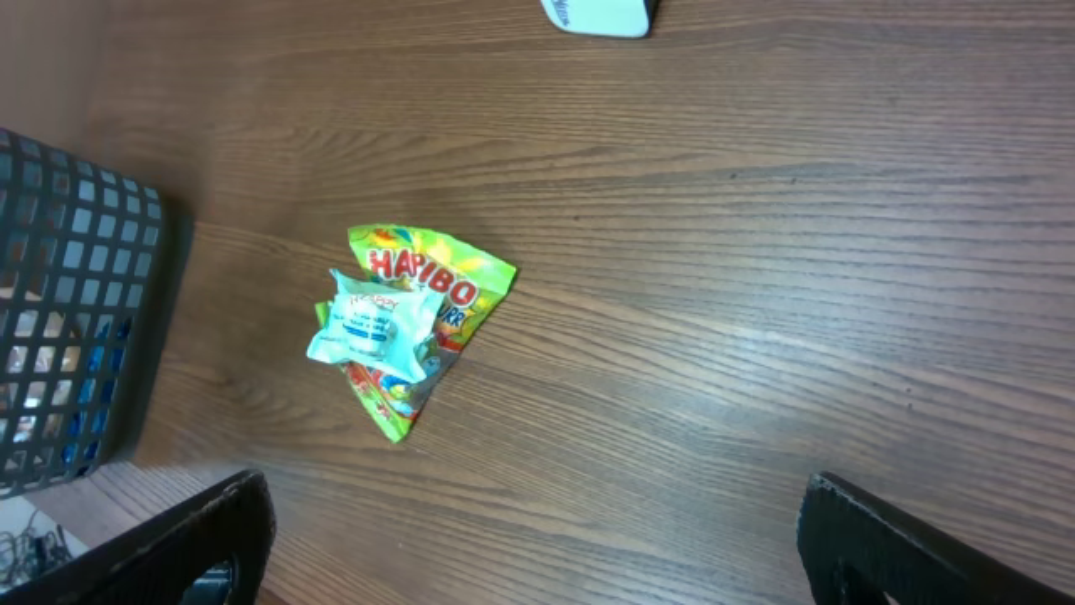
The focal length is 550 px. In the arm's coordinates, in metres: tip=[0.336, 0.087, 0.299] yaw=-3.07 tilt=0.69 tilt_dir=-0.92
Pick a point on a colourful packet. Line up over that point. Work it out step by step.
Colourful packet: pixel (412, 259)
Going straight down, the gripper lands at: (720, 404)
Gap right in the picture ≈ -0.233 m
Gap up in the picture ≈ 0.113 m
Picture right, in the arm's axes = (cos(yaw), sin(yaw)) = (cos(-3.07), sin(-3.07)) = (-0.997, -0.072)
Picture up, in the arm's axes = (-sin(yaw), cos(yaw)) = (0.072, -0.997)
Move = gap right × picture right + gap up × picture up = -0.233 × (-0.997, -0.072) + 0.113 × (0.072, -0.997) = (0.240, -0.096) m
Target = tip + move = (0.336, 0.087) + (0.240, -0.096) = (0.576, -0.009) m
Distance to move = √(0.240² + (-0.096)²) = 0.258 m
Lined up before the move (within 0.02 m)? 0.258 ≥ 0.02, so no
